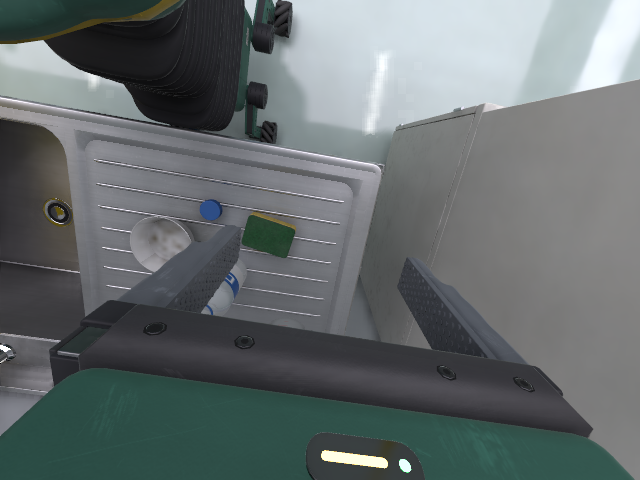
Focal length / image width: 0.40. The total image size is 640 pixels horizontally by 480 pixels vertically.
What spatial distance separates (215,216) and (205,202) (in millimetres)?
32

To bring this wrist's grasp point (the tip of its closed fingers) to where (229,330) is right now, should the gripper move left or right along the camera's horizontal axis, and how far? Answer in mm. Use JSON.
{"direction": "left", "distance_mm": 24}

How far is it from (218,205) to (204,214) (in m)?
0.033

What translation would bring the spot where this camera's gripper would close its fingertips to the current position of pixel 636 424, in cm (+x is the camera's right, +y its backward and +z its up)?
(29.1, -6.8, -15.8)

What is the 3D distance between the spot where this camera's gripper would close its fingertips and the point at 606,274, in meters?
0.331

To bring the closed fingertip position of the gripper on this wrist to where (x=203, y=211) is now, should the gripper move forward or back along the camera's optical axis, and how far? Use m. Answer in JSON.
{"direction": "forward", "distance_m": 0.349}

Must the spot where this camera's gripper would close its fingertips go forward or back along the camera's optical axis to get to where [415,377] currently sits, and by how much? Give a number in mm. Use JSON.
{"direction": "back", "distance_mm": 120}

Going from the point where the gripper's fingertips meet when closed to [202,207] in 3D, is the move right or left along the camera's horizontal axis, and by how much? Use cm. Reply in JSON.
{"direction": "left", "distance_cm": 23.0}

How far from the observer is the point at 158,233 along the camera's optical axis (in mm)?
562

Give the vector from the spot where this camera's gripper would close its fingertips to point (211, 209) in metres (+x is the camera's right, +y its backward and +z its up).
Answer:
(-0.213, -0.347, 0.072)

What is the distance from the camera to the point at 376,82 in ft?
4.167

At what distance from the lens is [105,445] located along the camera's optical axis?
0.129 feet

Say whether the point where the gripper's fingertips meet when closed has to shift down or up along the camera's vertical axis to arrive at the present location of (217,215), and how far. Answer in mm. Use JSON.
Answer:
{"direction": "up", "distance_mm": 60}

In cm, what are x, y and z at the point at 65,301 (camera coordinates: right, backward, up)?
(-71.3, -76.8, -17.2)

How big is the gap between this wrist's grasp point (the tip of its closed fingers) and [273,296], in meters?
0.457

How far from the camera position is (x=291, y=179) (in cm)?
53.3

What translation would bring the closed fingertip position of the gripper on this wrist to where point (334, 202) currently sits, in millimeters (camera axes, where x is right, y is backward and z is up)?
(27, -361, 87)

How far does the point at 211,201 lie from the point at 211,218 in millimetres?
34

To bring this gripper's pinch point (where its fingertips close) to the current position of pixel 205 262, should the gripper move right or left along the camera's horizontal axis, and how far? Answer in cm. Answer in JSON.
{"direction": "left", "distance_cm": 5.3}

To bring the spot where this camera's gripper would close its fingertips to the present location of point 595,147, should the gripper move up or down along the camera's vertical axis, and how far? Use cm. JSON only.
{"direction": "up", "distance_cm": 12.4}
